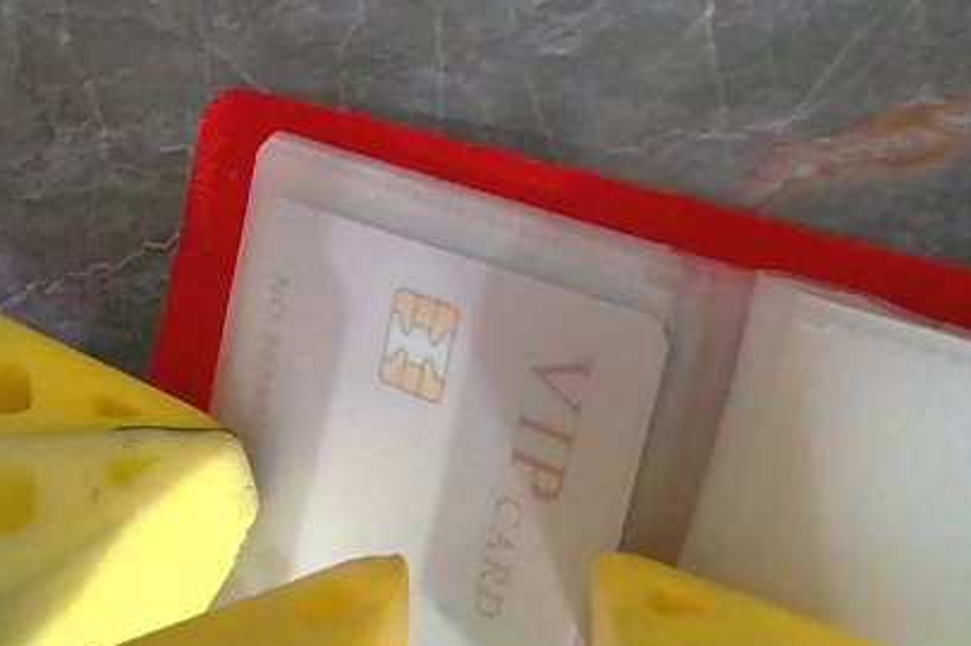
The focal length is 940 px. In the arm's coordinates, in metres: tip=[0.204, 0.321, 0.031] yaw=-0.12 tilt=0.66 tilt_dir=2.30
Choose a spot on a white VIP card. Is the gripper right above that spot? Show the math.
White VIP card: pixel (486, 398)
Where the gripper would land: (534, 574)
Offset right in the picture ~ -0.006 m
Offset up in the picture ~ 0.018 m
Picture right, in the arm's axes = (cos(yaw), sin(yaw)) = (cos(-0.12), sin(-0.12)) = (0.993, -0.120)
Picture up, in the arm's axes = (-sin(yaw), cos(yaw)) = (0.120, 0.993)
Move = offset right * picture right + offset up * picture up = -0.006 * (0.993, -0.120) + 0.018 * (0.120, 0.993) = (-0.004, 0.019) m
Goal = tip + move = (0.204, 0.321) + (-0.004, 0.019) = (0.200, 0.340) m
Distance to move = sqrt((-0.004)**2 + 0.019**2) = 0.019 m
Lined up (within 0.02 m)? 0.019 < 0.02, so yes
